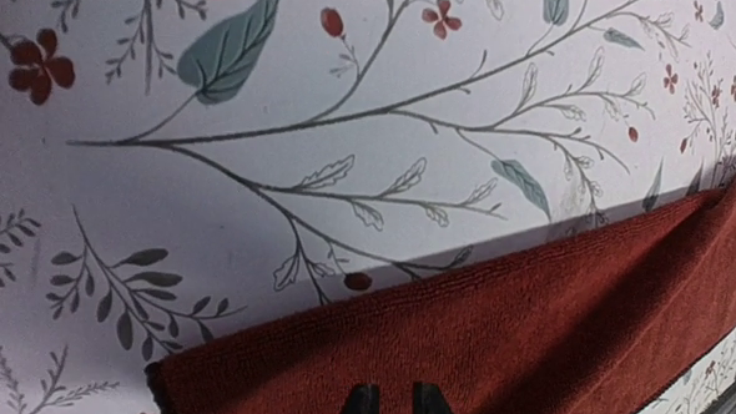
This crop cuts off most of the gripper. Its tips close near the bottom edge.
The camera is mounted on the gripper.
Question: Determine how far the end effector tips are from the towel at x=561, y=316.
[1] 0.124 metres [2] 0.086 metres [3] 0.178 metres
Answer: 2

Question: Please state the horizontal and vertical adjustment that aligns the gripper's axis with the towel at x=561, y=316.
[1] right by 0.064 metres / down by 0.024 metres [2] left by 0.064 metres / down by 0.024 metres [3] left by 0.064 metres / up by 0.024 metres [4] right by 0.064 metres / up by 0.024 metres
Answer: 1

